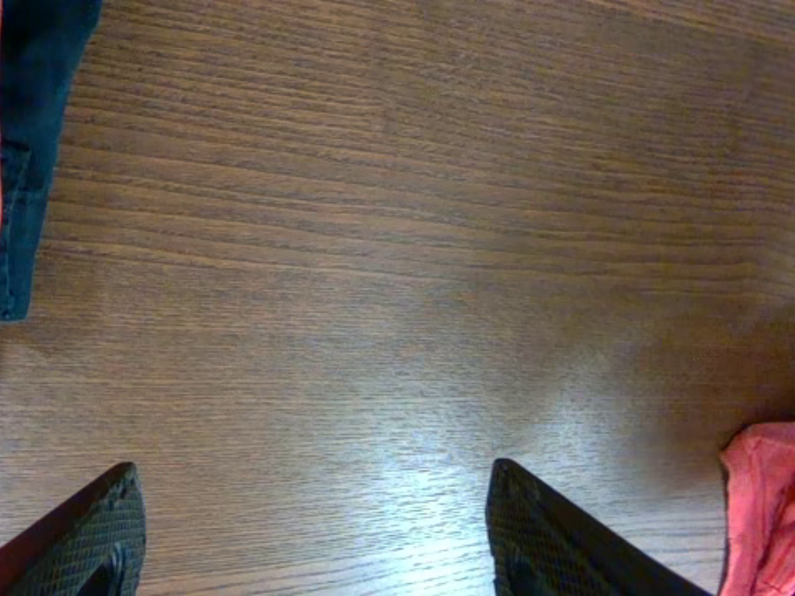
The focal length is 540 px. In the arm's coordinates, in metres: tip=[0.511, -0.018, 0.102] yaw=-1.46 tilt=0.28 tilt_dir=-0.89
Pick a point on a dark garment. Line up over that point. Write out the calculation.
Dark garment: pixel (47, 25)
Going straight down, the gripper lands at: (245, 302)
Offset right in the image ≈ -0.050 m
Offset up in the image ≈ 0.086 m
Image right, in the arm's axes = (cos(yaw), sin(yaw)) = (cos(-1.46), sin(-1.46)) = (0.111, -0.994)
Image up, in the arm's axes = (-sin(yaw), cos(yaw)) = (0.994, 0.111)
Move = offset right × image right + offset up × image up = -0.050 × (0.111, -0.994) + 0.086 × (0.994, 0.111) = (0.080, 0.059) m
New position = tip + move = (0.511, -0.018) + (0.080, 0.059) = (0.591, 0.041) m
Distance to move = √(0.080² + 0.059²) = 0.099 m
Lined up already (within 0.02 m)? 0.099 ≥ 0.02, so no
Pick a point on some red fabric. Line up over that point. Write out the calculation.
Red fabric: pixel (784, 457)
Going straight down, the gripper lands at: (245, 302)
Offset right in the image ≈ 0.294 m
Offset up in the image ≈ -0.109 m
Image right, in the arm's axes = (cos(yaw), sin(yaw)) = (cos(-1.46), sin(-1.46)) = (0.111, -0.994)
Image up, in the arm's axes = (-sin(yaw), cos(yaw)) = (0.994, 0.111)
Move = offset right × image right + offset up × image up = 0.294 × (0.111, -0.994) + (-0.109) × (0.994, 0.111) = (-0.076, -0.304) m
New position = tip + move = (0.511, -0.018) + (-0.076, -0.304) = (0.435, -0.322) m
Distance to move = √((-0.076)² + (-0.304)²) = 0.313 m
Lined up already (within 0.02 m)? 0.313 ≥ 0.02, so no
